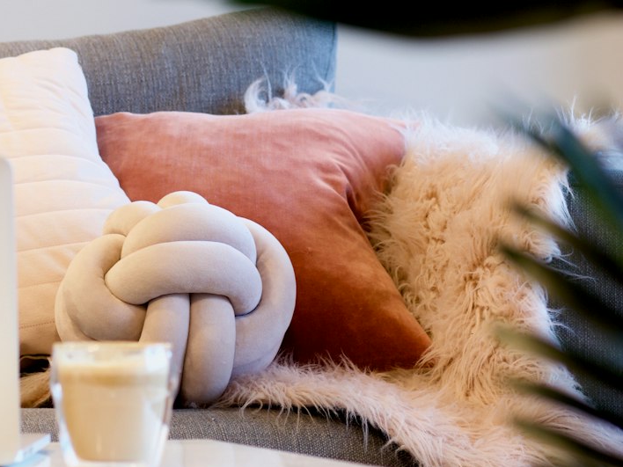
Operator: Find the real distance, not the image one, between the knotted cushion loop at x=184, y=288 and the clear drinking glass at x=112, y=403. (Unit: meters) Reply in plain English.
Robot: Straight-line distance, the knotted cushion loop at x=184, y=288 to the clear drinking glass at x=112, y=403: 0.62 m.
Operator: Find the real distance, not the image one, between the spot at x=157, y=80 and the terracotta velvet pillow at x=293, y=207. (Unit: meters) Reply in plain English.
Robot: Straight-line distance, the spot at x=157, y=80 to the terracotta velvet pillow at x=293, y=207: 0.43 m.
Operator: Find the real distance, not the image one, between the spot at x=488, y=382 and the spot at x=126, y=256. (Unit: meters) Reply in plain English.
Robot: Straight-line distance, the spot at x=488, y=382 to the spot at x=126, y=256: 0.44 m.
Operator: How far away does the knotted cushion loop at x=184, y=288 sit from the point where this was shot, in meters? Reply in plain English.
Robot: The depth at the knotted cushion loop at x=184, y=288 is 2.40 m.
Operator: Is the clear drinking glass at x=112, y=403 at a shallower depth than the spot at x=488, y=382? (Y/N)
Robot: Y
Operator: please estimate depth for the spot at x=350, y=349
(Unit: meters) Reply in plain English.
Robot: The range from the camera to the spot at x=350, y=349 is 2.66 m.
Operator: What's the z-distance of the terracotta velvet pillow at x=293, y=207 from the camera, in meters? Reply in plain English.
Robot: The terracotta velvet pillow at x=293, y=207 is at a depth of 2.77 m.
